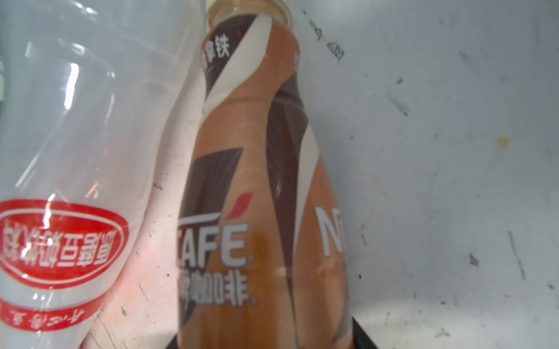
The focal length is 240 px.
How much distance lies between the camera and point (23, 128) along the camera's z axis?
76 millimetres

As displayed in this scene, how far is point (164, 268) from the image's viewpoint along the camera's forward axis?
127 millimetres

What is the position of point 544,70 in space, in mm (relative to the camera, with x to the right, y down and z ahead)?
(100, -37, 100)

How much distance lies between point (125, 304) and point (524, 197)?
19.7cm

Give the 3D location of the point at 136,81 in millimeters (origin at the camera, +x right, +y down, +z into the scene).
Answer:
(-49, -29, 82)

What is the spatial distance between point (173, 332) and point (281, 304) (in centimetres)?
10.4

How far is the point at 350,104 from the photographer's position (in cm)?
11.2

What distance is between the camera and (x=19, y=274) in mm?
81

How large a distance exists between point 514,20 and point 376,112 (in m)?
0.057

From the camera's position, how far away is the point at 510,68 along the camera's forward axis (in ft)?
0.335

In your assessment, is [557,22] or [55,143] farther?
[557,22]

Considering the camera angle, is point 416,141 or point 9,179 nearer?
point 9,179

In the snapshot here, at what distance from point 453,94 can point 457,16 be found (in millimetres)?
29

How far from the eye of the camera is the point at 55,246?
8.1 centimetres

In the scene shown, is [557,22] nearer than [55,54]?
No

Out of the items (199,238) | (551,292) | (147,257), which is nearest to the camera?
(199,238)

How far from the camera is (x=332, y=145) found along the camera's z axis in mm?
113

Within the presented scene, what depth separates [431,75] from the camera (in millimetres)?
107

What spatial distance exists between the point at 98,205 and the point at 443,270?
14.0 centimetres

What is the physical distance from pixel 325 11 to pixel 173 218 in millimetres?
119

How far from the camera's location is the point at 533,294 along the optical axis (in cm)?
9.9

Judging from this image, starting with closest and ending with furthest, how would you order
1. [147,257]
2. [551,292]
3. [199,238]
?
[199,238], [551,292], [147,257]

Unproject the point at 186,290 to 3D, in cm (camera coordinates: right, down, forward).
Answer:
(-2.5, 2.9, 6.2)
